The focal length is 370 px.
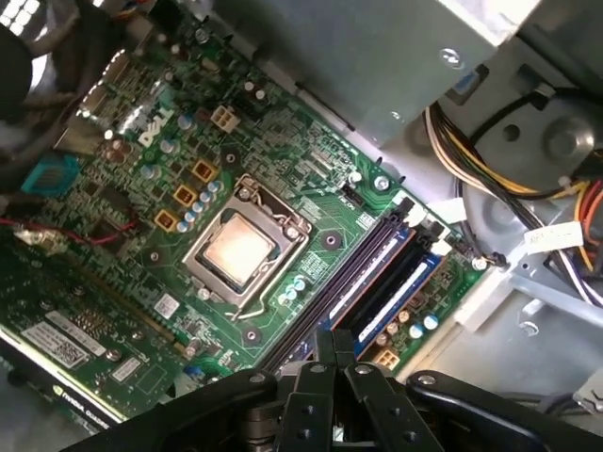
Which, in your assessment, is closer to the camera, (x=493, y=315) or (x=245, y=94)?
(x=245, y=94)

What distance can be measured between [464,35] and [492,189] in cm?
15.5

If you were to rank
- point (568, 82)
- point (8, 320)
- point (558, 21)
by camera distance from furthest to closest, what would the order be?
point (568, 82), point (558, 21), point (8, 320)

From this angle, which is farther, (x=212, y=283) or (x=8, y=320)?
(x=212, y=283)

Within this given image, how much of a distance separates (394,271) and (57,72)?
178 millimetres

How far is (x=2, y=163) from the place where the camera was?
15.7 centimetres

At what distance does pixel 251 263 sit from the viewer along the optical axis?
8.47 inches

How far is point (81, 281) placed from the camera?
0.211 m

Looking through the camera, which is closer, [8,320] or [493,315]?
[8,320]

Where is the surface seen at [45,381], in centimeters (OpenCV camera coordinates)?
(-11.1, 6.6, 15.9)

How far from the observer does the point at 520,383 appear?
234 millimetres

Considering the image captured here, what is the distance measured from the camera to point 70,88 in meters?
0.159

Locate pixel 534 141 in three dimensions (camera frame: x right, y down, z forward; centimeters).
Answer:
(13.5, -5.1, 21.5)

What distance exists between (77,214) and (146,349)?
0.309 ft

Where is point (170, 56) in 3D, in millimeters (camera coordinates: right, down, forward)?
(-75, -99, 210)

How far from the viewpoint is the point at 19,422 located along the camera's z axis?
217 mm

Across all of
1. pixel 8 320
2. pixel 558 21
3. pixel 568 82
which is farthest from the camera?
pixel 568 82

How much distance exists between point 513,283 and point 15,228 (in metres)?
0.290

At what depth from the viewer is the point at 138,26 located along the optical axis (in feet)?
0.599

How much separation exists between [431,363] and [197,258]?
6.31 inches

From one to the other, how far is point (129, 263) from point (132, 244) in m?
0.012

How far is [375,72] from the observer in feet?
0.399

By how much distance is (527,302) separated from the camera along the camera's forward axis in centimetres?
23.0
